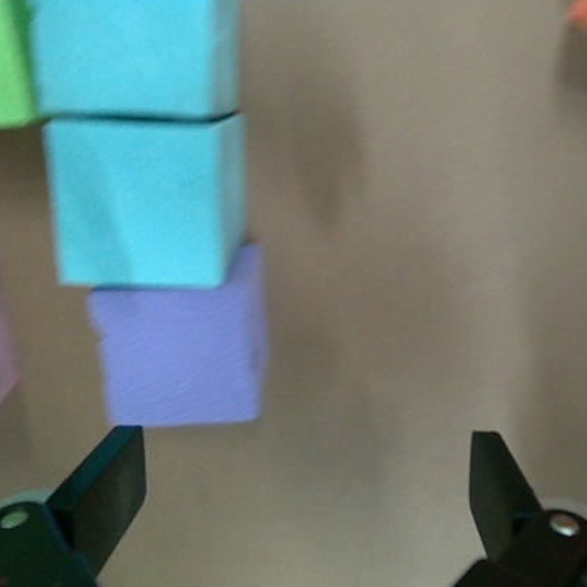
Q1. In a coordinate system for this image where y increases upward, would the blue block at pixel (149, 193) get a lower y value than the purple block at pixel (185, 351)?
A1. No

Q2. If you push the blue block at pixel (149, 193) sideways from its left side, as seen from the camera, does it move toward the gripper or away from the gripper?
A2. Toward the gripper

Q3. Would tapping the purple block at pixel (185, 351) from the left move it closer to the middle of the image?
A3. Yes

